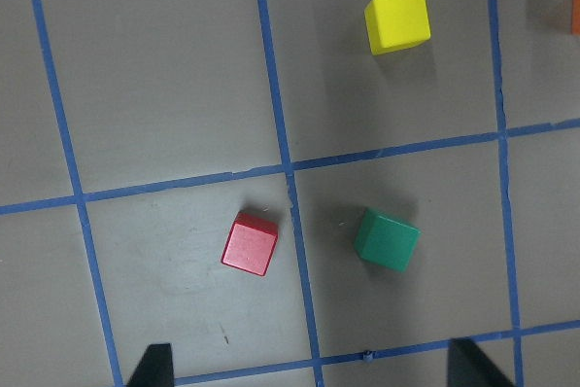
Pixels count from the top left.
**what's the side-to-side gap from the fingers to the red block at (253, 238)
Tell me briefly.**
3.4 centimetres to the left to line up with the red block at (253, 238).

**How far does the camera sit from the red block at (253, 238)? Tell me briefly.**
The red block at (253, 238) sits about 46.9 centimetres away.

